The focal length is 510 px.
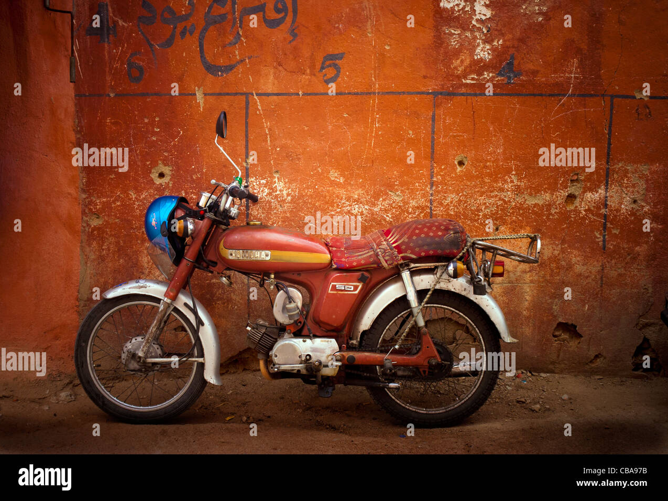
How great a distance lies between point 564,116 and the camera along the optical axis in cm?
393

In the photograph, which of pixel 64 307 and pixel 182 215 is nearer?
pixel 182 215

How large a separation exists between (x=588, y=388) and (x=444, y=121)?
2.32 metres

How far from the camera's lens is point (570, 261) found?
13.2ft

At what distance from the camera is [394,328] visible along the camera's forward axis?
3370 mm

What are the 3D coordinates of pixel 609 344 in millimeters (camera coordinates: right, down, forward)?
(2172, 737, 4045)

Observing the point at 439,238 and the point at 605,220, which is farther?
the point at 605,220

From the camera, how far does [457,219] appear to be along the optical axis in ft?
13.1

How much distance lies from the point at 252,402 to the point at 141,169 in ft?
6.53

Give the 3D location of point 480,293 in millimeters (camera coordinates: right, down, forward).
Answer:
(868, 257, 3043)

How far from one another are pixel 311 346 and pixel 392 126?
6.12ft

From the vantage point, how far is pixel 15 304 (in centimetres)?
396

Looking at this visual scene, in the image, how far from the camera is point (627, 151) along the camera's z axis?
12.9 feet

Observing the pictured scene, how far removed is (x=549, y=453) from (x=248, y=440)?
1742 millimetres

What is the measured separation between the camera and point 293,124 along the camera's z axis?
396 cm

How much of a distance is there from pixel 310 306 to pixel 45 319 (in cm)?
228

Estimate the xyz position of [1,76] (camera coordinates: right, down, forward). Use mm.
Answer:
(-2538, -1329, 3902)

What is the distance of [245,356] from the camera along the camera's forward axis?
13.6ft

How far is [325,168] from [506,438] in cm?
227

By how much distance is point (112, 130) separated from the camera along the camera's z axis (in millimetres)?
3996

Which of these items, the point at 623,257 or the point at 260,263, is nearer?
the point at 260,263
